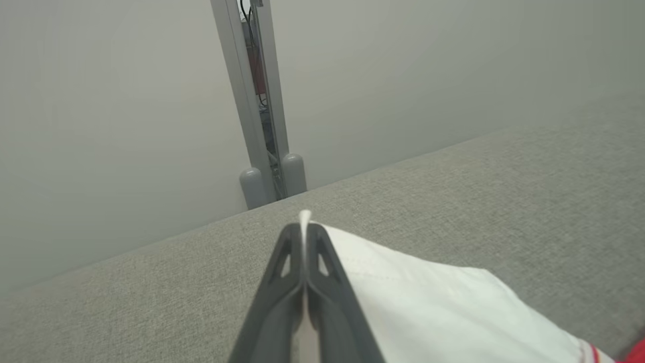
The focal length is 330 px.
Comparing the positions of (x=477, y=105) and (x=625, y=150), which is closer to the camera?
(x=625, y=150)

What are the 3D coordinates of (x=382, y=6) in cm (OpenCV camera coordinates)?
(8.6, -24.8, 48.9)

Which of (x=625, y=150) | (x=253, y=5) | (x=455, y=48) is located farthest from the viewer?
(x=455, y=48)

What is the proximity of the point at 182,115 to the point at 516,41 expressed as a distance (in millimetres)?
573

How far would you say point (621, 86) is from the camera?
2.508 feet

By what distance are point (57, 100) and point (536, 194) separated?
514 millimetres

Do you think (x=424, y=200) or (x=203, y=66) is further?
(x=203, y=66)

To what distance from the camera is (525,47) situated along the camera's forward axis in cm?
61.7

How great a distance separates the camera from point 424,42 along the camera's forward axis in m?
0.542

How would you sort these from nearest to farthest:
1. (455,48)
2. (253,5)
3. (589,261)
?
(589,261)
(253,5)
(455,48)

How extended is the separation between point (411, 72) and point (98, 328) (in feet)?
1.785

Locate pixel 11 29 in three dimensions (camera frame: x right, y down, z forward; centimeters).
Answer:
(-32.9, -16.2, 33.7)

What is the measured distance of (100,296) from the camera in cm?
22.3

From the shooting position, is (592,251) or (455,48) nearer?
(592,251)

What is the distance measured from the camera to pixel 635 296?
0.589 feet

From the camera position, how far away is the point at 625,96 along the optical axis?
0.414 m

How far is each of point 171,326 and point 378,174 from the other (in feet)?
0.728

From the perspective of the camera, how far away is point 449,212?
0.833ft

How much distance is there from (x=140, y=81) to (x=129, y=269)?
0.269 metres

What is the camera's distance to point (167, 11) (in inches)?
15.30

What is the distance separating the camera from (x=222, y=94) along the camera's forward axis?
1.523 ft

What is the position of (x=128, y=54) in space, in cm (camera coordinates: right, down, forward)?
(-23.0, -15.2, 39.5)

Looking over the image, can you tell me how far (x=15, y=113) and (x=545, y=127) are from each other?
0.608 metres
